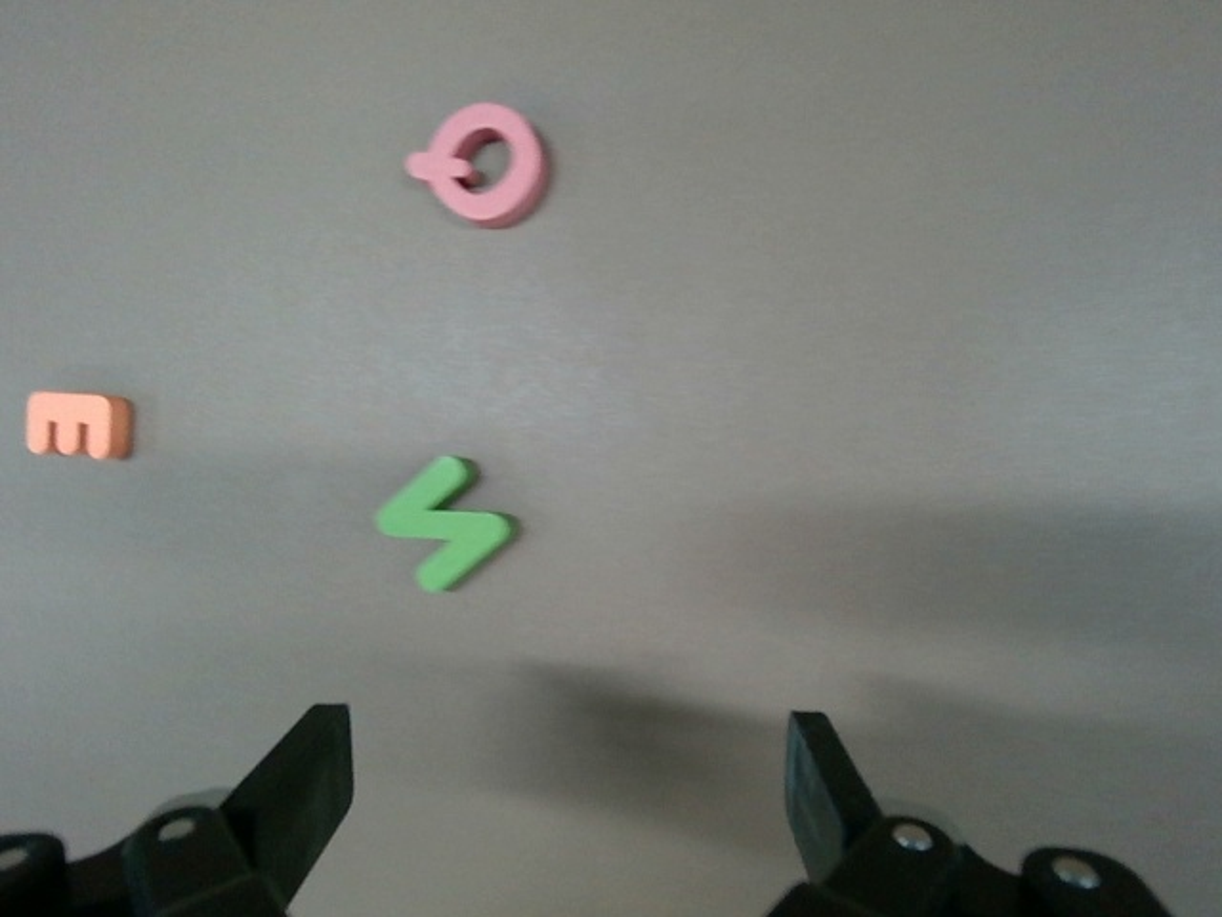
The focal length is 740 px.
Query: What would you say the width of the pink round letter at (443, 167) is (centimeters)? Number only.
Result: 3.6
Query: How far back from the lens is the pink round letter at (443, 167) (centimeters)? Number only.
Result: 21.1
